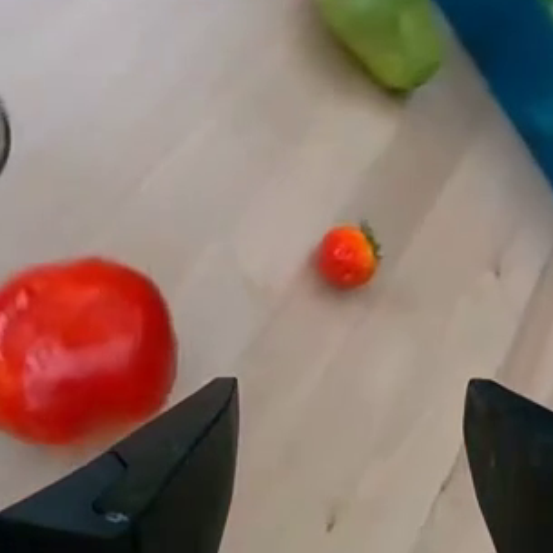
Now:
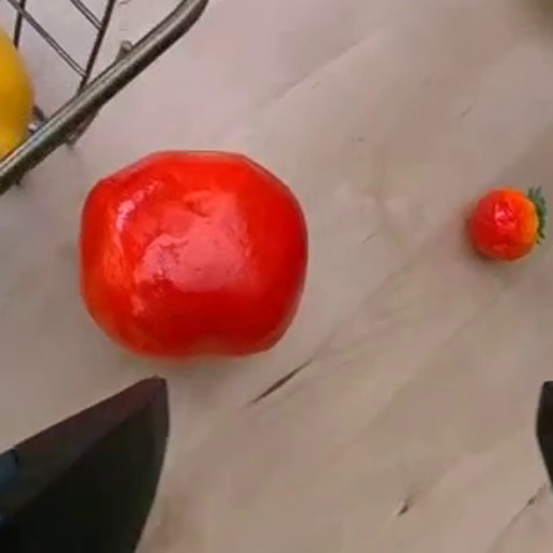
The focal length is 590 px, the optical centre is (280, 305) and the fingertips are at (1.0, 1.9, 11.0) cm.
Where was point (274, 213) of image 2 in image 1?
[135, 298]
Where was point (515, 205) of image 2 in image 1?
[349, 239]
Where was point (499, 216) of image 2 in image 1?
[338, 251]
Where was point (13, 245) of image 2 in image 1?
out of view
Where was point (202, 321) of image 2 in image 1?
[90, 403]
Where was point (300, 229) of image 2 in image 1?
[161, 307]
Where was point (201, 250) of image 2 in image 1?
[76, 344]
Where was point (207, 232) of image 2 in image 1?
[77, 328]
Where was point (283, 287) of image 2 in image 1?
[156, 358]
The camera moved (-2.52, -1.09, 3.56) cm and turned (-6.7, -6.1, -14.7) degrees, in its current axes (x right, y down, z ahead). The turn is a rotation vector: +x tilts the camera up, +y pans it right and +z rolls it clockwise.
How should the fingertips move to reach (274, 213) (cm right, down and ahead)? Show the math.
Match in image 1: (135, 298)
Lens distortion: small
Corrected for the turn = (135, 298) rotated by (6.7, 6.1, 14.7) degrees = (213, 202)
Shift in x = 213 − 274 = -61 px
Pixels from centre = 213 − 280 = -67 px
Depth = (focal length × move right − pixels from centre × move ahead) ÷ shift = (590 × (-2.52) − (-67) × 3.56) ÷ (-61) = (-1486.8 − (-238.52)) ÷ (-61) = -1248.28 ÷ (-61) = 20.5 cm
Right of the camera = (x − centre x) × depth ÷ focal length = (274 − 280) × 20.5 ÷ 590 = -0.2 cm
Down from the camera = (y − centre y) × depth ÷ focal length = (213 − 305) × 20.5 ÷ 590 = -3.2 cm
From the fingertips = (right, down, depth) − fingertips = (-0.2, -3.2, 20.5) − (1.0, 1.9, 11.0) = (-1.2, -5.1, 9.5) cm
Between the fingers? no
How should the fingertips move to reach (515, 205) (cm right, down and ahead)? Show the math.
Match in image 1: (349, 239)
Lens distortion: small
Corrected for the turn = (349, 239) rotated by (6.7, 6.1, 14.7) degrees = (439, 195)
Shift in x = 439 − 515 = -76 px
Pixels from centre = 439 − 280 = 159 px
Depth = (focal length × move right − pixels from centre × move ahead) ÷ shift = (590 × (-2.52) − 159 × 3.56) ÷ (-76) = (-1486.8 − 566.04) ÷ (-76) = -2052.84 ÷ (-76) = 27.0 cm
Right of the camera = (x − centre x) × depth ÷ focal length = (515 − 280) × 27.0 ÷ 590 = 10.8 cm
Down from the camera = (y − centre y) × depth ÷ focal length = (205 − 305) × 27.0 ÷ 590 = -4.6 cm
From the fingertips = (right, down, depth) − fingertips = (10.8, -4.6, 27.0) − (1.0, 1.9, 11.0) = (9.8, -6.5, 16.0) cm
Between the fingers? no
